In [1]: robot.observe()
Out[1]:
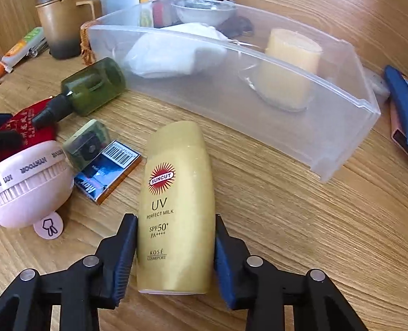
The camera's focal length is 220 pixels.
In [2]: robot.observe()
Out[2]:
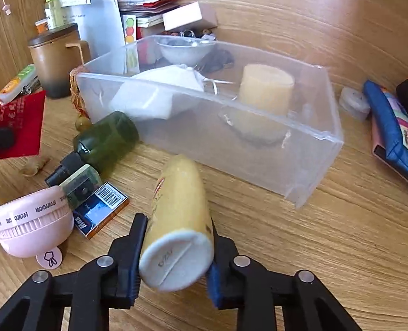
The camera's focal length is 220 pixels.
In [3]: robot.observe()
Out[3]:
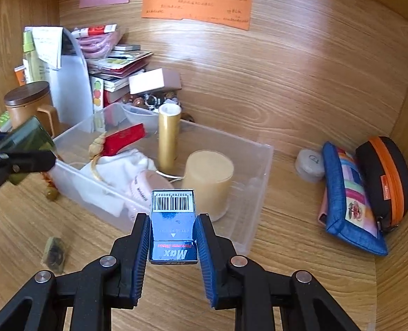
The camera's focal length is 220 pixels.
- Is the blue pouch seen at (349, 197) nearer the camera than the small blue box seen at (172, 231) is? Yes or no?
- No
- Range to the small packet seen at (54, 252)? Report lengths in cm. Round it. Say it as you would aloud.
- Seventeen centimetres
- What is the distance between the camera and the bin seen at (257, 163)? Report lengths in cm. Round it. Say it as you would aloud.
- Twenty-nine centimetres
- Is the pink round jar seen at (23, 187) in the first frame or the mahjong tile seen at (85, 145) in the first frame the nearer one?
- The pink round jar
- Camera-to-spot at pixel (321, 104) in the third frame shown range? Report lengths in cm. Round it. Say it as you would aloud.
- Thirty-four centimetres
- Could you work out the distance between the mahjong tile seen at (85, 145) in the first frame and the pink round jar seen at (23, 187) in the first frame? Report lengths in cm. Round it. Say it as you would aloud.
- Six centimetres
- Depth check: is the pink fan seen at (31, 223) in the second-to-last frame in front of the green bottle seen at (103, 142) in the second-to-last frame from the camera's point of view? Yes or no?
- Yes
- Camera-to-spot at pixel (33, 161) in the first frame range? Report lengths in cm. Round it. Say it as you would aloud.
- Eight centimetres
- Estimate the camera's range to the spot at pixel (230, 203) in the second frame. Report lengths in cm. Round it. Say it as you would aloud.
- Eighteen centimetres
